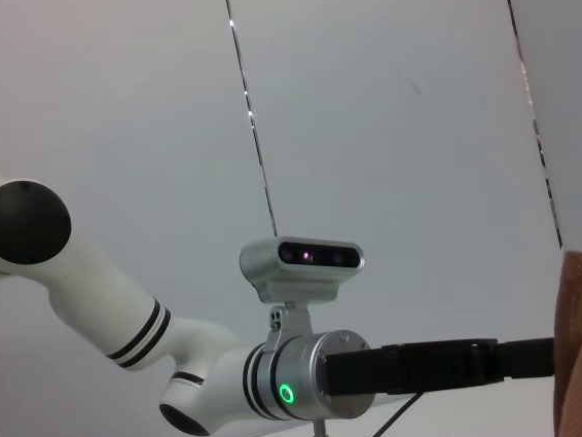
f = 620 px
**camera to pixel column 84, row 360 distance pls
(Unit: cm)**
I'd estimate 82.5 cm.

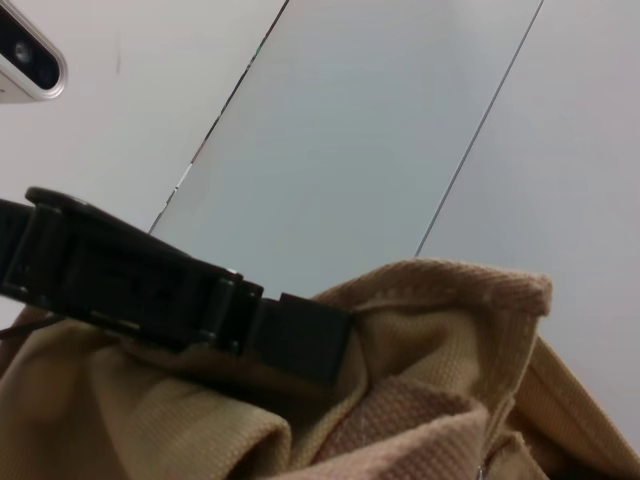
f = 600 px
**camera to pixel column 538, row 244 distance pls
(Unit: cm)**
I'd estimate 57.8 cm.

